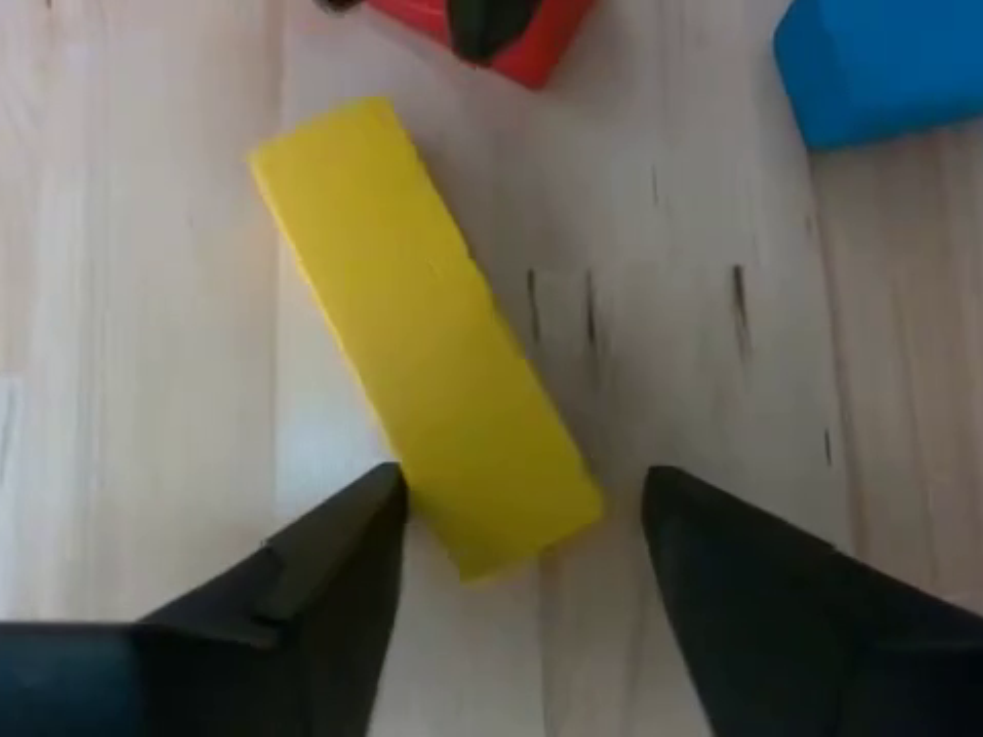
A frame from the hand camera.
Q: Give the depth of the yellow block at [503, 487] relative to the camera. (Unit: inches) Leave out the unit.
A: 3.9
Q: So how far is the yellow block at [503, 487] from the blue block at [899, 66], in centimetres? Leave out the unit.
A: 9.5
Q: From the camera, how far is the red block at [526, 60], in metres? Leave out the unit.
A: 0.116
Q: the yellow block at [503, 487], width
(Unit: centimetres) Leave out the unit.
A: 2.3
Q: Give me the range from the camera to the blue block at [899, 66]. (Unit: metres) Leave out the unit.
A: 0.109
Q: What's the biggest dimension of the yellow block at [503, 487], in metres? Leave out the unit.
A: 0.076
